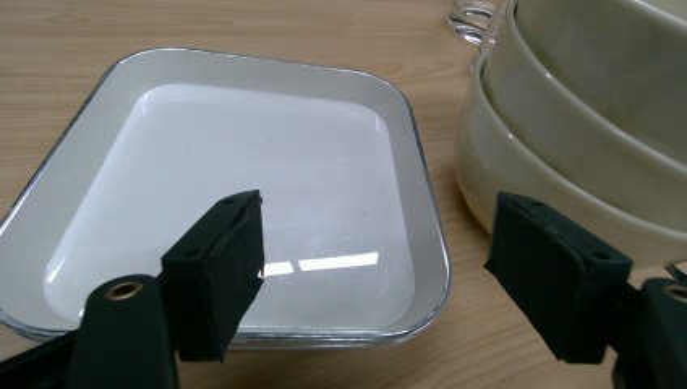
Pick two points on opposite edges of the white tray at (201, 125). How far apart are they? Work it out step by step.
Actual span ≈ 15.1 cm
Edges: (26, 188), (434, 208)
Span in pixels = √((434 − 26)² + (208 − 188)²) = 408 px
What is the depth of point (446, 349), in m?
0.139
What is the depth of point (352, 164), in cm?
18.2
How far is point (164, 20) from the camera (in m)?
0.248
